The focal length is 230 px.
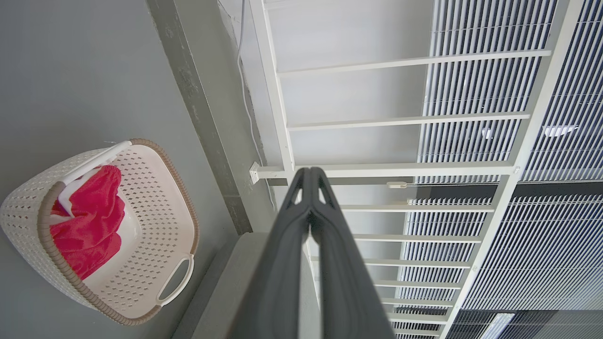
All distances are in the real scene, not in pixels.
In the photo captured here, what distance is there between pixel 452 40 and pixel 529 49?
8.44 inches

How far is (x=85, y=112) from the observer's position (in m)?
0.417

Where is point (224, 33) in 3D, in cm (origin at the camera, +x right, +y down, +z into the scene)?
(-26.5, -44.6, 79.1)

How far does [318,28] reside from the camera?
0.867 m

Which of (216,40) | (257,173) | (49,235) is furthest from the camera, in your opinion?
(257,173)

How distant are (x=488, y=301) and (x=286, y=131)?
1560 millimetres

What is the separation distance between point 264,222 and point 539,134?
1165mm

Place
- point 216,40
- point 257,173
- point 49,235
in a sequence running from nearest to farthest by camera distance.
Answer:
point 49,235
point 216,40
point 257,173

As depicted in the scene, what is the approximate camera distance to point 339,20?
33.21 inches

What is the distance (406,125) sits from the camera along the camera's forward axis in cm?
100.9

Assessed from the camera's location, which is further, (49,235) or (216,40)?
(216,40)

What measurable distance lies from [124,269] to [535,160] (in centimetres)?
138.1

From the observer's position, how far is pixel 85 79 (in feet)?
1.369

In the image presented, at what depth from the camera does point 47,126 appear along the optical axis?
1.169ft

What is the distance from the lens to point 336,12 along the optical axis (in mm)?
830

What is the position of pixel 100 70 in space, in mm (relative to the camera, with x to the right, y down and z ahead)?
(-405, -184, 446)

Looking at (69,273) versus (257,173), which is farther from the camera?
(257,173)

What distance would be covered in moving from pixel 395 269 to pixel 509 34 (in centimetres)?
111.6

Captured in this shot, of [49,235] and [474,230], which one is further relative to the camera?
[474,230]

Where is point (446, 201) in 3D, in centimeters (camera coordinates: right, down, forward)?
(64.9, 17.7, 101.3)

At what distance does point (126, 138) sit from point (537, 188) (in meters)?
1.458

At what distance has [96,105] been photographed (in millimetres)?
438

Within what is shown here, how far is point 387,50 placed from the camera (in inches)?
34.37
